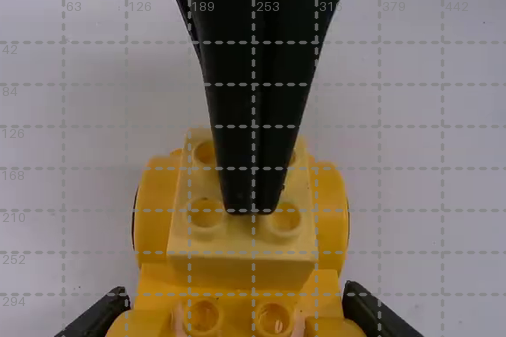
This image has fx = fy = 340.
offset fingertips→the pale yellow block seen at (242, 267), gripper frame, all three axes Right 2 millimeters, up 21 millimeters, back 9 millimeters
